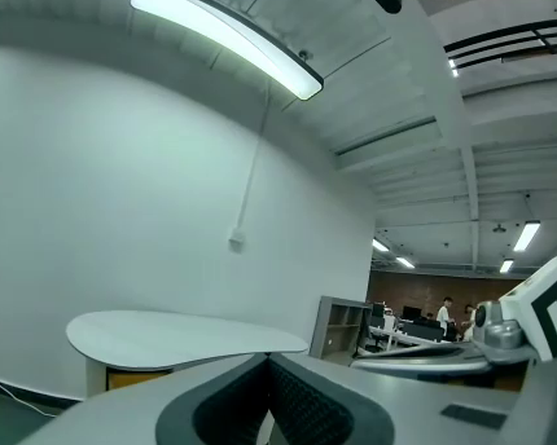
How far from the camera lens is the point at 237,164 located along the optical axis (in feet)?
4.59

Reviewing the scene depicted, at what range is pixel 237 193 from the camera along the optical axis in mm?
1370

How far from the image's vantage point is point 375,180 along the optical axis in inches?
95.62

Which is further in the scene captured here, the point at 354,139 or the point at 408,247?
the point at 408,247

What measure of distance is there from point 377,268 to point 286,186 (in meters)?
5.10

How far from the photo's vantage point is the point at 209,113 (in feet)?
4.33

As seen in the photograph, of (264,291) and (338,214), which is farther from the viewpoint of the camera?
(338,214)

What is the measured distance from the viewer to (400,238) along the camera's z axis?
3.89 metres

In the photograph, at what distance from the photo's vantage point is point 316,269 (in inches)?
68.83

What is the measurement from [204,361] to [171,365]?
13.7 centimetres

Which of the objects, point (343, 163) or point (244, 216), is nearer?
point (244, 216)

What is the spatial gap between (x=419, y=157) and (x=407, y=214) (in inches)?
53.43

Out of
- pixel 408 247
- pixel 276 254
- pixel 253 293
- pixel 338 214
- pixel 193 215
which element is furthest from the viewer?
pixel 408 247

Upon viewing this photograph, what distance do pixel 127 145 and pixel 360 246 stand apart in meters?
2.39

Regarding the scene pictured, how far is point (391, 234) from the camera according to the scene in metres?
3.83

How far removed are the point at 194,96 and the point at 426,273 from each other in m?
6.32

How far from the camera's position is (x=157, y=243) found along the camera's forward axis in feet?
3.30

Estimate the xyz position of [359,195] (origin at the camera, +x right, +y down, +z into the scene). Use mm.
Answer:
(986, -341, 2349)

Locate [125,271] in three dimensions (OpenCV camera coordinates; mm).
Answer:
(-845, 240, 870)

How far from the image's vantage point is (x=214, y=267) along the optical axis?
3.903 ft

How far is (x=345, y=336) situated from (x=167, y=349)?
1964mm

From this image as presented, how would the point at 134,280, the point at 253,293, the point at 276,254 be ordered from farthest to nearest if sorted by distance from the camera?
the point at 276,254 > the point at 253,293 > the point at 134,280

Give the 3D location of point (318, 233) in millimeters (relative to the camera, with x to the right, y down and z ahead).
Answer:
(368, 98, 1812)
